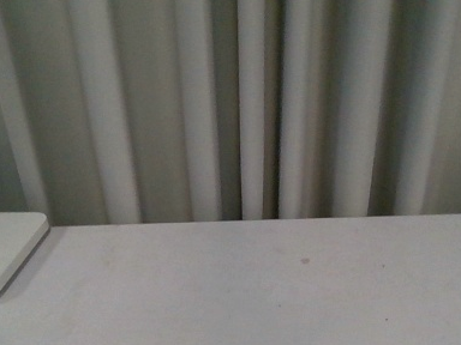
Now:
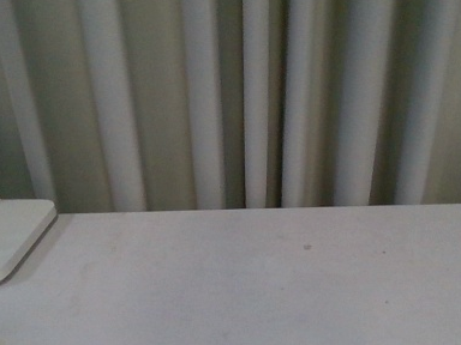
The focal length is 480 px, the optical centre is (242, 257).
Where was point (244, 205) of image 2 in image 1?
[240, 215]
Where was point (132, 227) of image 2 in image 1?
[126, 239]
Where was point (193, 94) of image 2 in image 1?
[188, 103]
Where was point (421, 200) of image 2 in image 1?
[421, 209]
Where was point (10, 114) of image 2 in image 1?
[0, 125]
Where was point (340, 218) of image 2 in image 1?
[338, 229]
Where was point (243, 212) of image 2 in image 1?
[239, 224]
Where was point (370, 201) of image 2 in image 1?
[369, 211]
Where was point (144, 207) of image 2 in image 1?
[138, 217]
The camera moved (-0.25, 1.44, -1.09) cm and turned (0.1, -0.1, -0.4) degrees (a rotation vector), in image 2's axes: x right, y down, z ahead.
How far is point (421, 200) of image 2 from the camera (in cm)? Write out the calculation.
Same point in image 1: (421, 209)
Lens distortion: small
With the camera's turn undone = (421, 209) rotated by (-0.1, 0.1, 0.4) degrees = (422, 211)
Parallax in y = 211 - 200 = 11 px
Pixels from centre = 211 - 257 = -46 px
Depth = (focal length * move down - pixels from centre * move ahead) / parallax = (480 * 1.44 - (-46) * (-1.09)) / 11 = (691.2 - 50.14) / 11 = 641.06 / 11 = 58.3 cm
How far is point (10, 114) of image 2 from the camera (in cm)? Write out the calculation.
Same point in image 1: (0, 125)
Lens distortion: small
With the camera's turn undone = (0, 125) rotated by (-0.1, 0.1, 0.4) degrees = (2, 124)
Parallax in y = 124 - 114 = 10 px
Pixels from centre = 124 - 257 = -133 px
Depth = (focal length * move down - pixels from centre * move ahead) / parallax = (480 * 1.44 - (-133) * (-1.09)) / 10 = (691.2 - 144.97) / 10 = 546.23 / 10 = 54.6 cm
